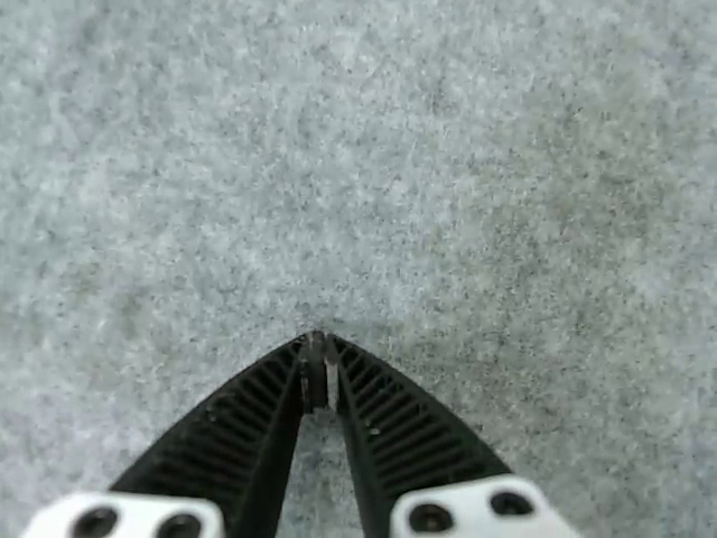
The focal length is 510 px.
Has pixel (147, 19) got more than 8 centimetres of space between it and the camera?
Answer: yes
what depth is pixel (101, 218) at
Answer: about 12.2 centimetres
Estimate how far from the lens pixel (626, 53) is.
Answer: about 13.3 centimetres
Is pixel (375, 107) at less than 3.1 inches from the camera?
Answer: no
